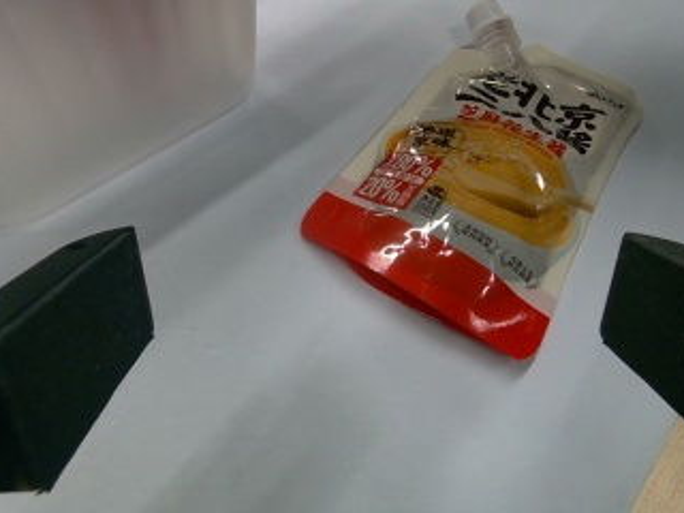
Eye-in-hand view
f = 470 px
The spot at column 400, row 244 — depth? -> 156 millimeters
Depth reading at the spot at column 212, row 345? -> 151 millimeters
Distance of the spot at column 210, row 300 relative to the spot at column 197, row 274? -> 12 millimeters
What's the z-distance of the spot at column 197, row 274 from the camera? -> 165 millimeters
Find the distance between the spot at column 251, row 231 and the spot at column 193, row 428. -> 73 millimeters
